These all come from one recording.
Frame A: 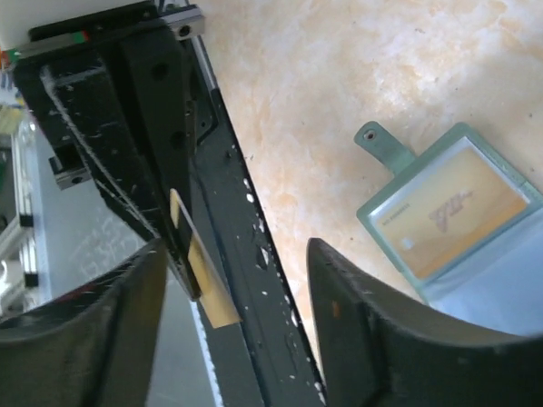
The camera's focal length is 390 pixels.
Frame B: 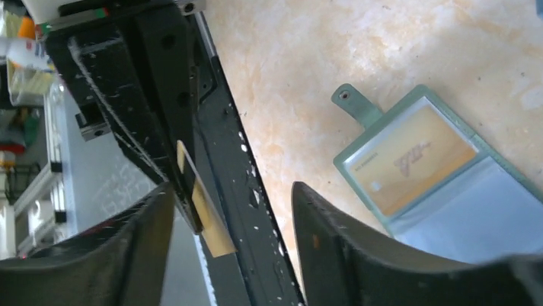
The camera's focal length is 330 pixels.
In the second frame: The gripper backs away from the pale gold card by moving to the left.
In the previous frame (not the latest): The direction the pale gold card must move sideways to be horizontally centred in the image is left.
